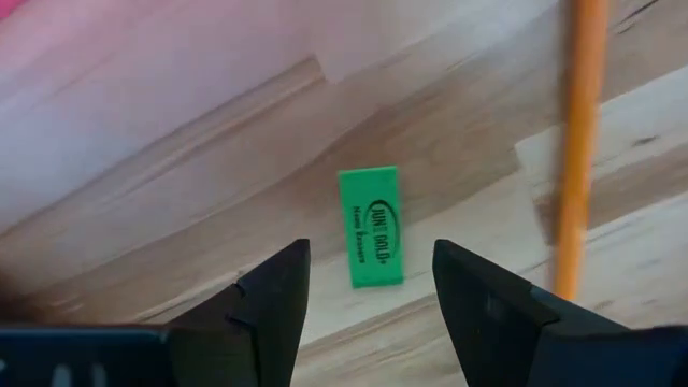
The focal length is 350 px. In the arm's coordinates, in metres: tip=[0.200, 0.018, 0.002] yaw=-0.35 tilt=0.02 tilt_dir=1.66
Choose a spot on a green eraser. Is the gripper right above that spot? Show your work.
Green eraser: at (370, 225)
Where the gripper would land: (374, 228)
Gap right in the picture ≈ 0.000 m
Gap up in the picture ≈ 0.001 m
Picture right, in the arm's axes = (cos(yaw), sin(yaw)) = (cos(-0.35), sin(-0.35)) = (0.939, -0.343)
Picture up, in the arm's axes = (-sin(yaw), cos(yaw)) = (0.343, 0.939)
Move = gap right × picture right + gap up × picture up = 0.000 × (0.939, -0.343) + 0.001 × (0.343, 0.939) = (0.000, 0.001) m
Goal = tip + move = (0.200, 0.018) + (0.000, 0.001) = (0.200, 0.019) m
Length of the move = √(0.000² + 0.001²) = 0.001 m
Lined up (within 0.02 m)? 0.001 < 0.02, so yes
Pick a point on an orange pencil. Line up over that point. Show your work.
Orange pencil: at (577, 140)
Where the gripper would land: (374, 228)
Gap right in the picture ≈ 0.070 m
Gap up in the picture ≈ 0.033 m
Picture right, in the arm's axes = (cos(yaw), sin(yaw)) = (cos(-0.35), sin(-0.35)) = (0.939, -0.343)
Picture up, in the arm's axes = (-sin(yaw), cos(yaw)) = (0.343, 0.939)
Move = gap right × picture right + gap up × picture up = 0.070 × (0.939, -0.343) + 0.033 × (0.343, 0.939) = (0.077, 0.007) m
Goal = tip + move = (0.200, 0.018) + (0.077, 0.007) = (0.277, 0.025) m
Length of the move = √(0.077² + 0.007²) = 0.077 m
Already lined up (within 0.02 m)? 0.077 ≥ 0.02, so no
